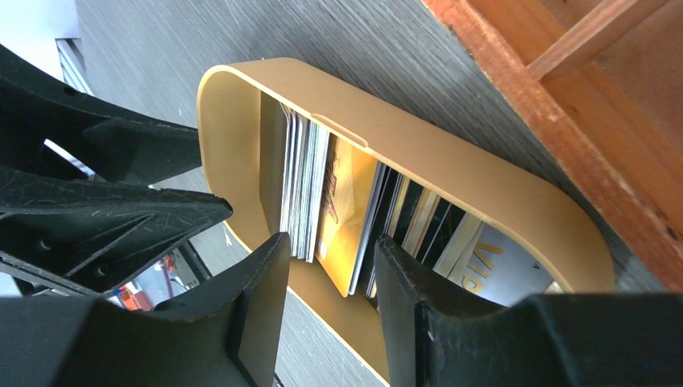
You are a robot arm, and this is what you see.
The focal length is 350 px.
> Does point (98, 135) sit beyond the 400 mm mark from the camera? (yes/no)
no
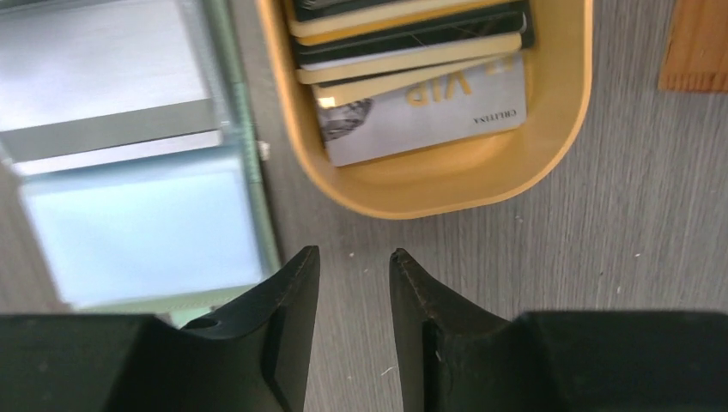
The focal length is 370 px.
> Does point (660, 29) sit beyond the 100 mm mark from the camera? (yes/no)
yes
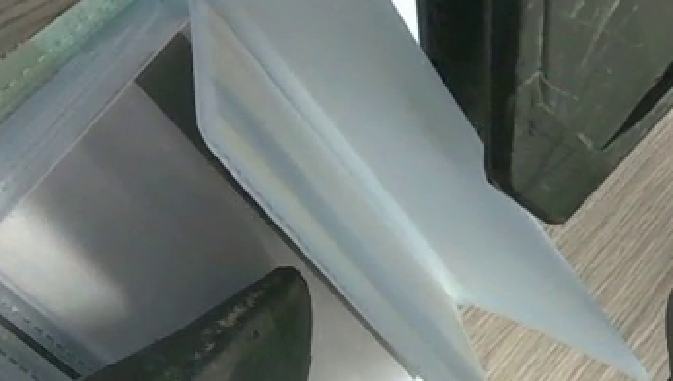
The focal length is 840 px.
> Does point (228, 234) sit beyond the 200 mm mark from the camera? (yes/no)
no
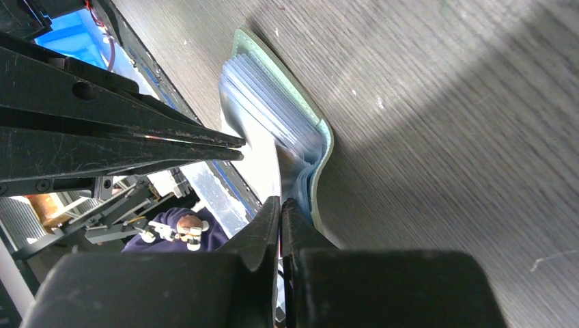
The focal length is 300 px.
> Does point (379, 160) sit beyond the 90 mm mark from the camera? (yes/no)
yes
